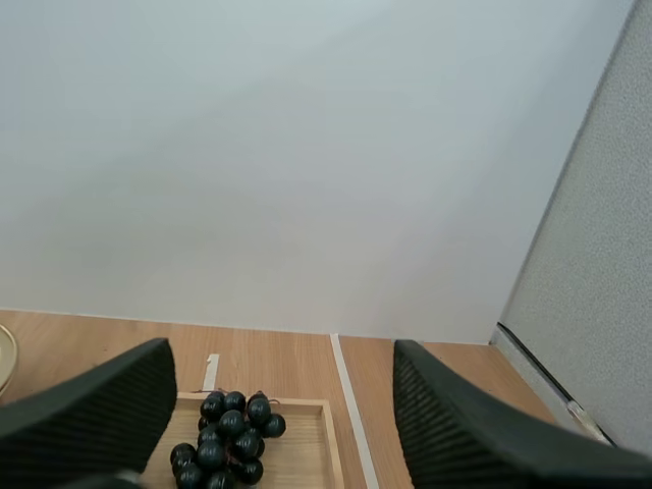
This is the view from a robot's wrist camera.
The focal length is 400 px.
- d(the tray at (332, 448), the point at (613, 346)): 33.8 centimeters
- d(the point at (549, 365), the grapes at (228, 442)): 43.1 centimeters
- larger camera distance the grey partition at (601, 285) or the grapes at (228, 442): the grey partition
- closest between the tray at (332, 448) and the point at (599, 128): the tray at (332, 448)
- camera-to-point at (549, 365) distance: 52.9 centimeters
